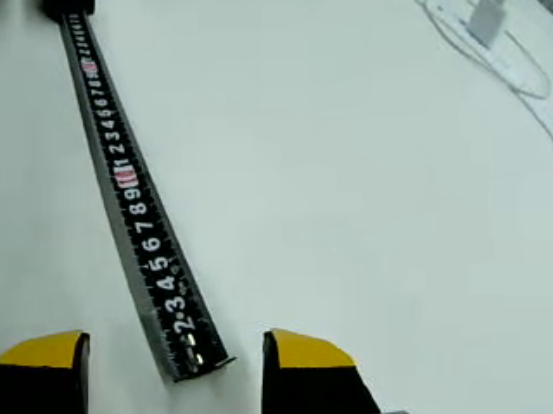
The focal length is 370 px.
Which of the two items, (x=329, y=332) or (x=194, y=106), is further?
(x=194, y=106)

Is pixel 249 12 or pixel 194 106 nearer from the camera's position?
pixel 194 106

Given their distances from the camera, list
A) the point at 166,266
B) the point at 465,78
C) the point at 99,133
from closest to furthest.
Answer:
1. the point at 166,266
2. the point at 99,133
3. the point at 465,78

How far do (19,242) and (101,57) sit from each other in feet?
0.471

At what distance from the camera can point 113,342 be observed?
0.474 ft

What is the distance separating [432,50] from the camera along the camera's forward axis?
12.72 inches

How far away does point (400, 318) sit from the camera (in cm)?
18.3

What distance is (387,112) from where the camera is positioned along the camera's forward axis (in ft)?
0.844

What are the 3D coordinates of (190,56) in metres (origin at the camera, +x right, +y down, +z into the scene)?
(-0.059, -0.110, 0.245)

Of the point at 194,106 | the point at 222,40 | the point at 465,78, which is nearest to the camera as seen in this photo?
the point at 194,106

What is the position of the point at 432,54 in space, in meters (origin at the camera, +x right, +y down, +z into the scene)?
(0.164, -0.140, 0.319)

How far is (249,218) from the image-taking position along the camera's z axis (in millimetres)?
192

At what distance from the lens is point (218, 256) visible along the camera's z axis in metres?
0.177

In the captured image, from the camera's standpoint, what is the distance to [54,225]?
0.162m

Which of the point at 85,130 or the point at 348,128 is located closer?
the point at 85,130

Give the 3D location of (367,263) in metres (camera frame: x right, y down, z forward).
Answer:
(0.050, 0.031, 0.194)

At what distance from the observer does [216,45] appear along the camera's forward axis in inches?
10.09

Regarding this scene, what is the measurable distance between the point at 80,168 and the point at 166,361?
116mm

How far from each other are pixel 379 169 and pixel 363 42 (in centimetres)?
14.1

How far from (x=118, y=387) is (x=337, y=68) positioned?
258 mm

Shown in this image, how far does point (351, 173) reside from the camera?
221mm

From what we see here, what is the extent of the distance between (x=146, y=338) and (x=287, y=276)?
0.073 m

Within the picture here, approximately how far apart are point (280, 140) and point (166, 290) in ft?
0.380
